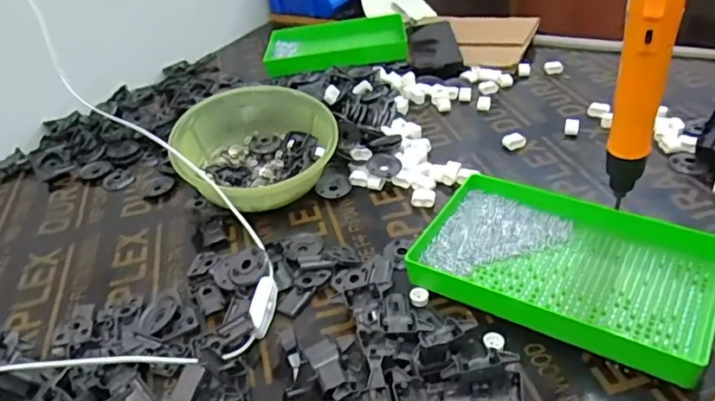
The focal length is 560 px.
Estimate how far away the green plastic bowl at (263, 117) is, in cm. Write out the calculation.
Endpoints: (168, 142), (338, 142)
Real span ≈ 20.8 cm
Apparent span = 338 - 168 = 170 px
Depth = focal length * real span / apparent span = 560 * 20.8 / 170 = 68.5 cm
